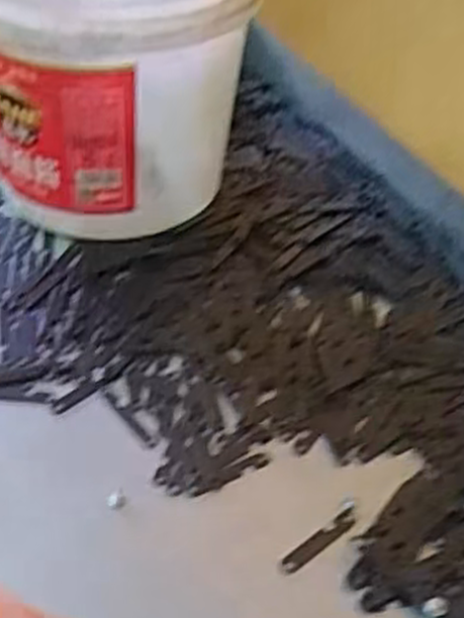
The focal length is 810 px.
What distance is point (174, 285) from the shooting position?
0.539m

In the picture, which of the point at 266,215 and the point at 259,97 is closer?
the point at 266,215

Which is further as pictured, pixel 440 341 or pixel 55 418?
pixel 440 341

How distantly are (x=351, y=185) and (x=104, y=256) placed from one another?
0.196m

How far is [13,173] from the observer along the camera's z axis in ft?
1.857

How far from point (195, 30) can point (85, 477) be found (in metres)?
0.255

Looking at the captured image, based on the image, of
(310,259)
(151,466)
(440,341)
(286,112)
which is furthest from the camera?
(286,112)

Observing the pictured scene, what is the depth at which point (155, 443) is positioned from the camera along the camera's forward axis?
1.422 ft

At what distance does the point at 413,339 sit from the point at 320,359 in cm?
6.1

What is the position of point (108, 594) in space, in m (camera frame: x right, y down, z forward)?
(-0.056, 0.133, 0.361)

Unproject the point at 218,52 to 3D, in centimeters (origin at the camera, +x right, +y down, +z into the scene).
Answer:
(-1.0, -14.0, 49.8)

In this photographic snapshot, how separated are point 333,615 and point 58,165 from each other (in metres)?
0.330

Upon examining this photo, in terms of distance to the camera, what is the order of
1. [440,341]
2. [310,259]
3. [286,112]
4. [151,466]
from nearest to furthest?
[151,466] → [440,341] → [310,259] → [286,112]

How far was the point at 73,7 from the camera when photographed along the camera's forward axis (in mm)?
476

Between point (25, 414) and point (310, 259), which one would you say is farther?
point (310, 259)

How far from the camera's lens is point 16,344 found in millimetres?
479

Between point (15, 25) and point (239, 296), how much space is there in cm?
20.3

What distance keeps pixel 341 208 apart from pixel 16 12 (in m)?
0.255

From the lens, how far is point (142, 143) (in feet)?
1.691

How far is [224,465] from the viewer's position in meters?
0.428

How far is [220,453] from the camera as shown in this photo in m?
0.433

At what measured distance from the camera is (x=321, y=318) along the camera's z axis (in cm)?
52.7

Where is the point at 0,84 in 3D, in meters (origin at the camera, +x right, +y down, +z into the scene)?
(-0.142, -0.135, 0.518)
